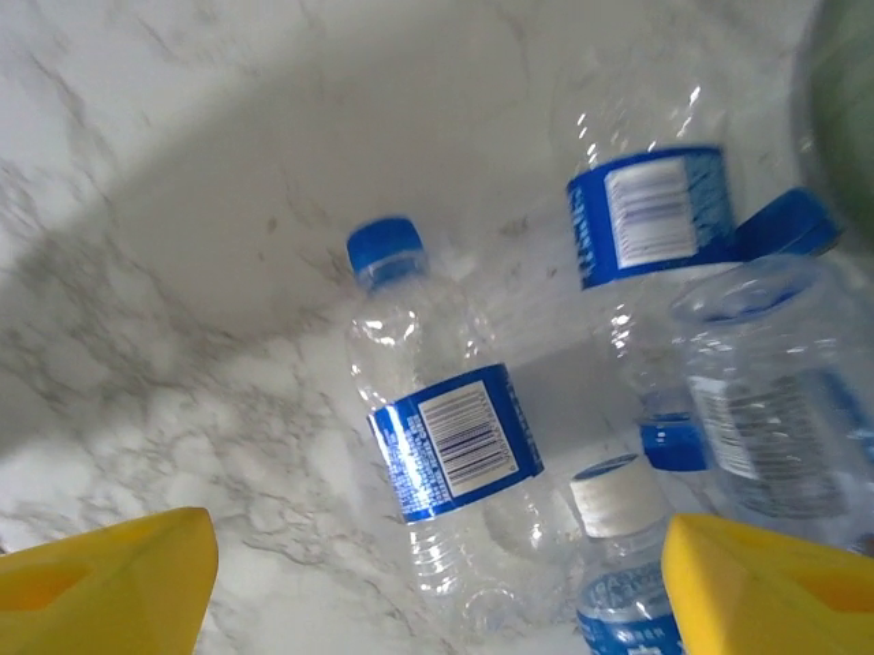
Operator: Where do I need to move, side to side and up and down, to be pointing at the blue cap near (384, 238)?
Options: right: 23 mm and up: 17 mm | left: 23 mm and up: 17 mm
Robot: left: 23 mm and up: 17 mm
Operator: how far left-right is the blue-labelled bottle near (496, 535) relative to the hand
Options: left: 20 mm | right: 20 mm
Robot: right: 20 mm
Operator: How far laterally do the gripper fingers have to travel to be aligned with the blue label near (456, 442)?
Robot: right: 5 mm
Operator: Looking at this photo, what's the depth of the blue-labelled bottle near (496, 535)?
Options: 116 mm | 334 mm | 197 mm
Robot: 197 mm
Operator: How far back from the lens is the blue label near (456, 442)?
Options: 353 mm | 180 mm
Robot: 180 mm
Operator: Teleop check — nudging the hand 300 mm forward, would it still be short of the blue cap near (384, 238)?
Options: Yes | No
Robot: No
